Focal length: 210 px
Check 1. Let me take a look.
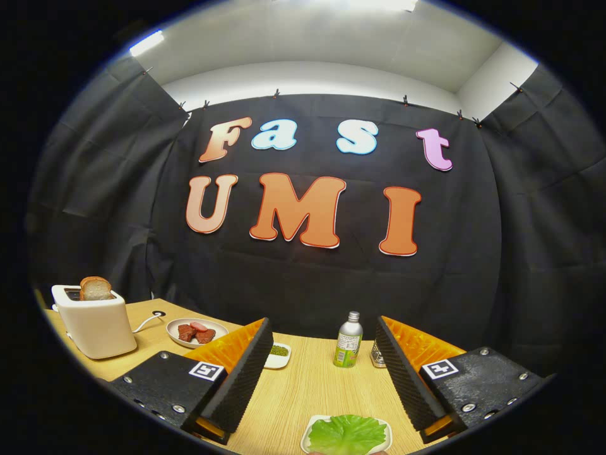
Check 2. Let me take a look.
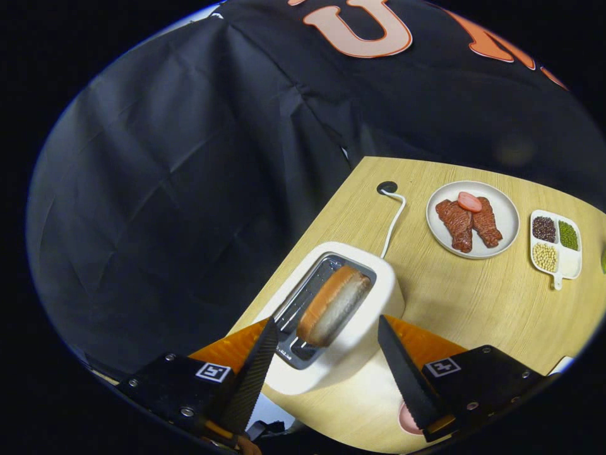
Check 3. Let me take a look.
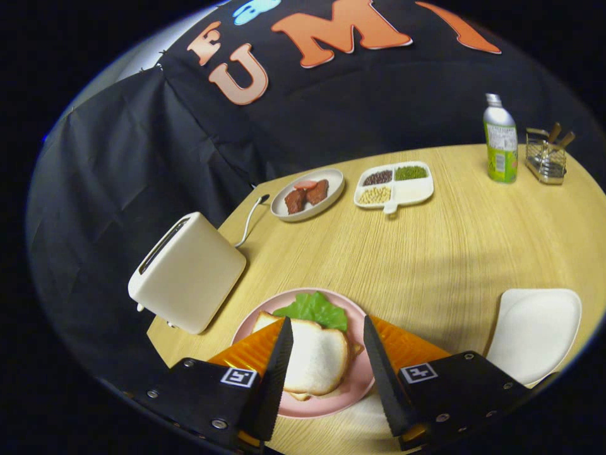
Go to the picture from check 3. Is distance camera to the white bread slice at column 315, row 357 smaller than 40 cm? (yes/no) Yes.
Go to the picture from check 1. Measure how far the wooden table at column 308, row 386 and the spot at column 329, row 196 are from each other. 75.3 cm.
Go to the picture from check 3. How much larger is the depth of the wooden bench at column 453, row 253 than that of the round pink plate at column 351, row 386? 7.5 cm.
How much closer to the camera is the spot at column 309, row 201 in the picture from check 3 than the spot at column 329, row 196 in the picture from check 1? 33.6 cm.
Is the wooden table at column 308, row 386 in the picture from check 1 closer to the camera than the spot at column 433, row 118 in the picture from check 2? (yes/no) Yes.
